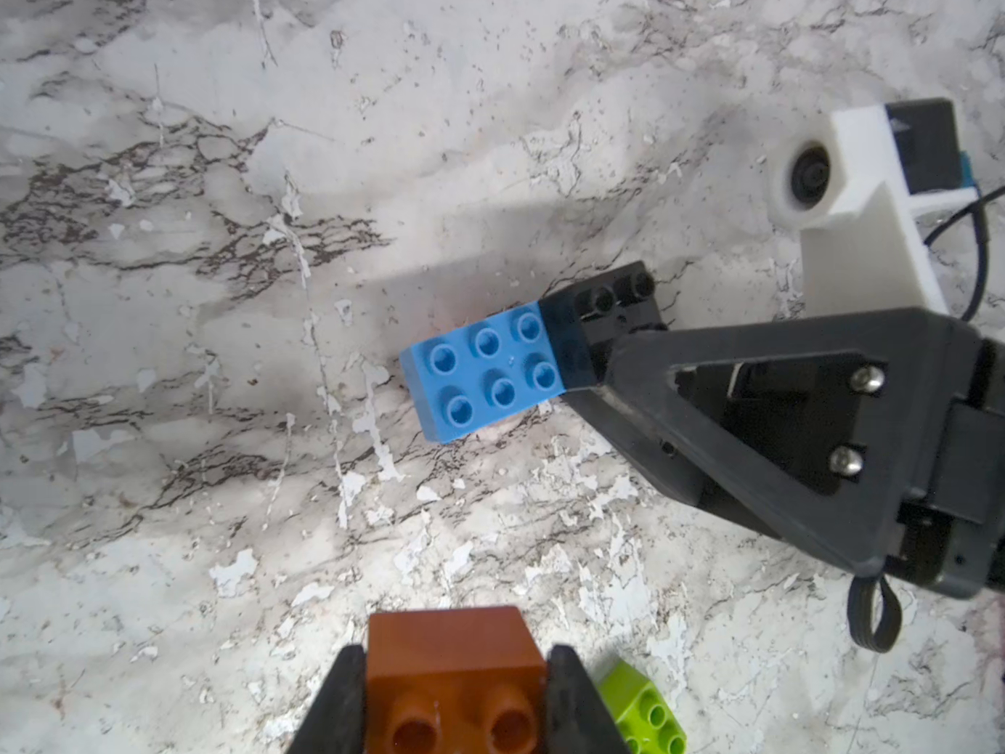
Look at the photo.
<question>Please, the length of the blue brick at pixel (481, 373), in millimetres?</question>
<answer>~51 mm.</answer>
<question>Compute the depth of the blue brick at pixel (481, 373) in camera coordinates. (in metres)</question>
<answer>~0.167 m.</answer>
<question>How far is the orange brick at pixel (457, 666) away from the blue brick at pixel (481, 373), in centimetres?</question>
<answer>~9.7 cm.</answer>
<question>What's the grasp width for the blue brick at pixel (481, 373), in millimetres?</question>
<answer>~32 mm.</answer>
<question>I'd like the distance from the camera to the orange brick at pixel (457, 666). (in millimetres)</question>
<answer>~84 mm.</answer>
